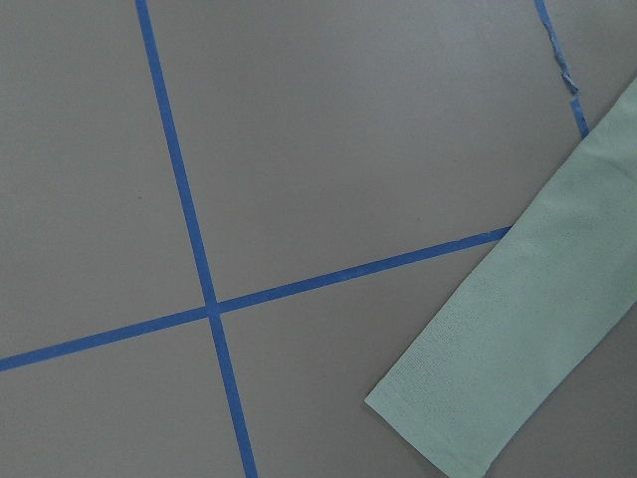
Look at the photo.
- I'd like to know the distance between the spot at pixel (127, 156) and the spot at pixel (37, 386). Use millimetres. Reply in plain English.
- I'd say 209 mm.
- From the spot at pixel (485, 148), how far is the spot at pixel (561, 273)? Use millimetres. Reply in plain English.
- 141 mm
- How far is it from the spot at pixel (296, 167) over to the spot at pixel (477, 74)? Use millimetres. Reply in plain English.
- approx 210 mm
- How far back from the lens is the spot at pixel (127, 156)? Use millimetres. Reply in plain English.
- The spot at pixel (127, 156) sits about 417 mm away.
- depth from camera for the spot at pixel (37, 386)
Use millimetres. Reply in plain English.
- It's roughly 381 mm from the lens.
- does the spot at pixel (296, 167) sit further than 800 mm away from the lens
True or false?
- False
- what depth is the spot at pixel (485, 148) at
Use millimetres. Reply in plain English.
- About 457 mm.
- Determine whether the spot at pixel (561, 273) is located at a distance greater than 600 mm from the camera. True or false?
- False
